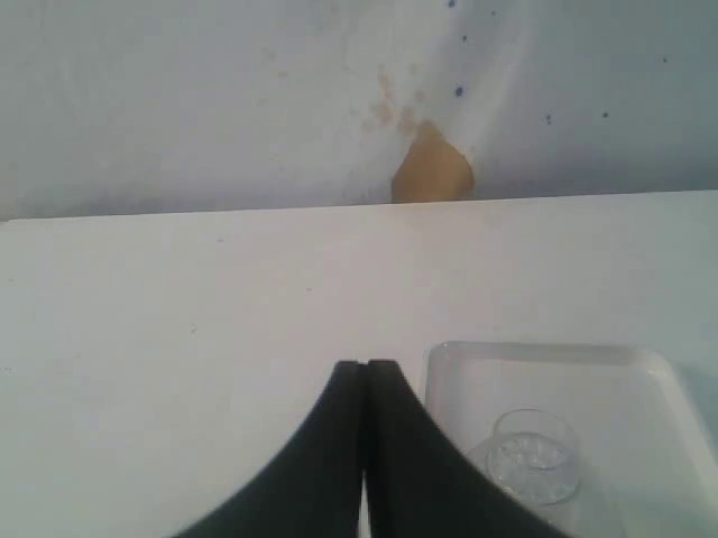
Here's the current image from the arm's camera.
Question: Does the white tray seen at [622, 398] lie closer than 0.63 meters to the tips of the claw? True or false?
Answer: true

